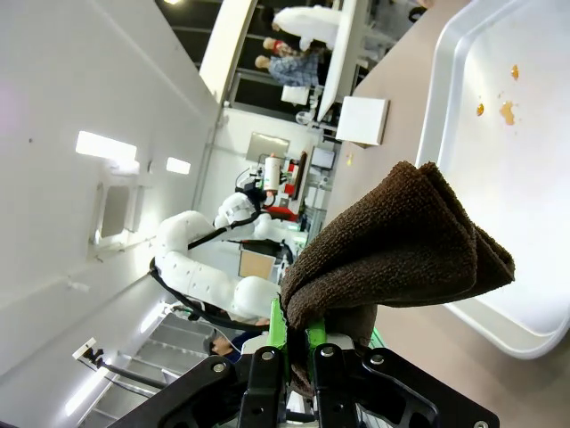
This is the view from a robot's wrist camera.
From the camera, how far is the folded dark-brown terry cloth near column 401, row 242, in m?
Answer: 0.10
Camera-to-spot at pixel column 316, row 83 range, in m?
Answer: 4.16
Estimate the camera's range to the spot at pixel column 180, row 30. I need it in m.
Answer: 4.68
Taking the spot at pixel column 480, row 381 as the closer one, how much farther is the spot at pixel column 87, row 40, in m?
Answer: 1.63
Which one is farther, camera-wise: the spot at pixel column 225, row 26 or the spot at pixel column 252, row 195?
Answer: spot at pixel column 225, row 26
Depth reading at the spot at pixel column 142, row 79, in m?
Answer: 2.93
